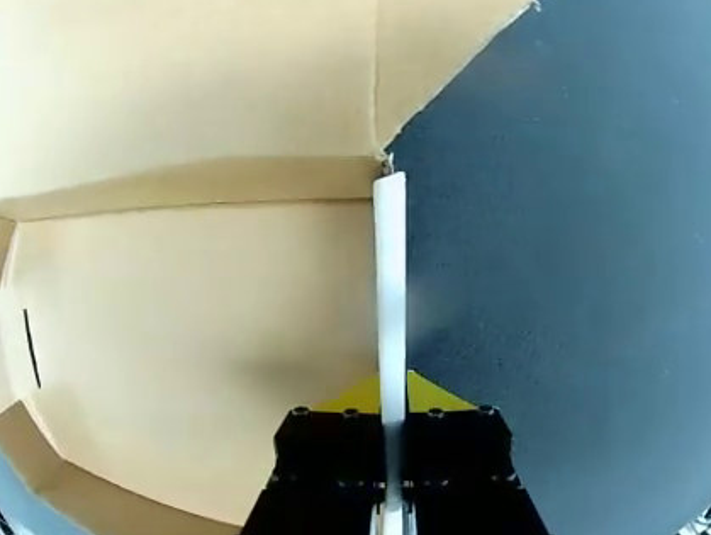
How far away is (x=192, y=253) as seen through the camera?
0.380 feet

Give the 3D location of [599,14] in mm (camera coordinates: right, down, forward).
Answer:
(114, -122, 108)

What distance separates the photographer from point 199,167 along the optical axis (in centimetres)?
11.4

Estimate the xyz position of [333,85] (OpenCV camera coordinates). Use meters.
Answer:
(-0.009, -0.061, 0.111)

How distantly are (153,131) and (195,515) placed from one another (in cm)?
17.2

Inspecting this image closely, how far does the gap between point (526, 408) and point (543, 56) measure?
14.4 centimetres

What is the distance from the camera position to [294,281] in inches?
4.51

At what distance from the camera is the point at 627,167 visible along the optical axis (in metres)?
0.114

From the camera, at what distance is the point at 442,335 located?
0.122m

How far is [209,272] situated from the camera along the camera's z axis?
11.6 centimetres

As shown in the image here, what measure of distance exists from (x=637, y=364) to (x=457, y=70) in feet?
0.484

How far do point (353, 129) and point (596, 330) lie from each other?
4.80 inches

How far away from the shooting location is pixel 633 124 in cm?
11.2

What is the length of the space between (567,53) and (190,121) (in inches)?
6.10

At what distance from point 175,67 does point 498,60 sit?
12.8 cm

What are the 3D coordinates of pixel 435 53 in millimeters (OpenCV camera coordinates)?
(27, -76, 109)

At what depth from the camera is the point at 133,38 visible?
11.3cm

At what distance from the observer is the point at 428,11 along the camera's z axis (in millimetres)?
107
